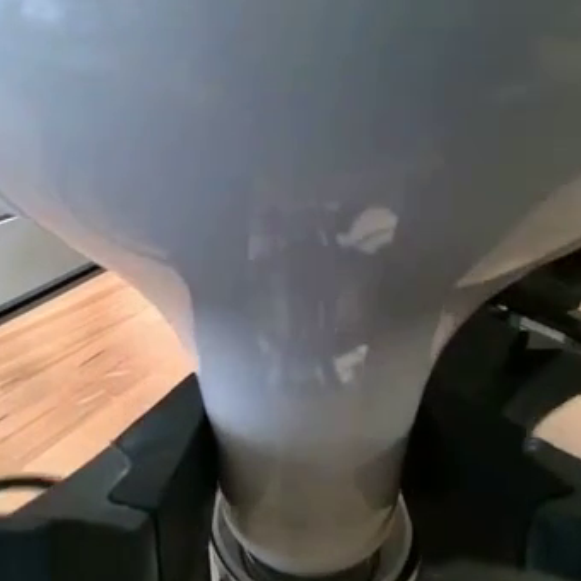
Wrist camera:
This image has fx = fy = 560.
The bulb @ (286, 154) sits 7 centimetres from the gripper's fingertips.
